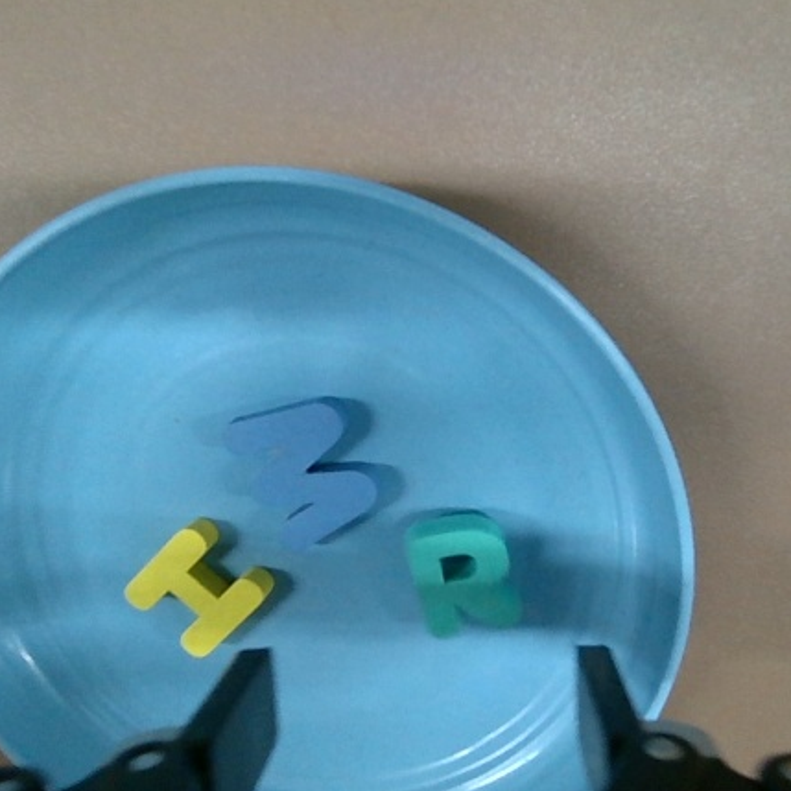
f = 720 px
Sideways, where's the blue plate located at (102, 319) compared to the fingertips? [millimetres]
left 81 millimetres
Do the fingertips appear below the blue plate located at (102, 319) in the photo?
yes
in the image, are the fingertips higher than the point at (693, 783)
yes
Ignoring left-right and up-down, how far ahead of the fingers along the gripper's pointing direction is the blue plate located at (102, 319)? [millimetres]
23 millimetres
